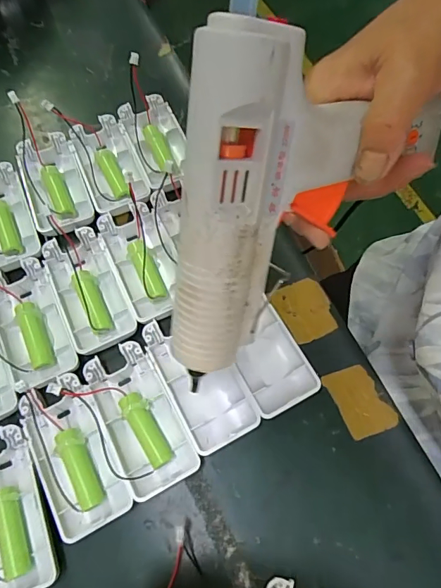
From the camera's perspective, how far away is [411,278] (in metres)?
0.331

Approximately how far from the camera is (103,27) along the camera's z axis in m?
0.415

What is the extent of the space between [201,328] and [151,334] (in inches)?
3.01

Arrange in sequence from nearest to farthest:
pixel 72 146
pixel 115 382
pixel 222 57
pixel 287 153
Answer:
pixel 222 57, pixel 287 153, pixel 115 382, pixel 72 146

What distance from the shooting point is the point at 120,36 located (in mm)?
404

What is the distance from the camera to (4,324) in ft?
0.979

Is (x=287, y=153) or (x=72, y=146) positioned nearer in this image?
(x=287, y=153)

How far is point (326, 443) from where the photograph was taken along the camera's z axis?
27.5 centimetres

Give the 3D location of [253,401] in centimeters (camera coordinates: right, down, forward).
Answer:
(2.1, 7.0, 27.3)

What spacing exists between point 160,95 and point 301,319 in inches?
8.94

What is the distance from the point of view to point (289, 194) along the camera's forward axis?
21.9 centimetres

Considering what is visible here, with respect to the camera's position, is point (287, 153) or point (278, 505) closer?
point (287, 153)

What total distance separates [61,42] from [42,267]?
24.5 centimetres

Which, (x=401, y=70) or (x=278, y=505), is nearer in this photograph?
(x=401, y=70)

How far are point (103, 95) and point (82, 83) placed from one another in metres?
0.024

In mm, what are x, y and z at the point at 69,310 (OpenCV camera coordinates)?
(-109, 12, 305)

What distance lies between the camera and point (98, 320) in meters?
0.291

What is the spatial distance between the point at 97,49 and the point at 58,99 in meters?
0.066

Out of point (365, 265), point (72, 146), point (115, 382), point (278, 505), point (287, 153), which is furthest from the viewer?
point (365, 265)

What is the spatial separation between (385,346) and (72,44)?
15.62 inches

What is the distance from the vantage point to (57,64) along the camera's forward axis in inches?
15.77

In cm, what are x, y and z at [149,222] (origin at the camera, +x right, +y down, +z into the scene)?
(-5.5, -5.6, 33.1)

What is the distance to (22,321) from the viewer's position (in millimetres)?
295
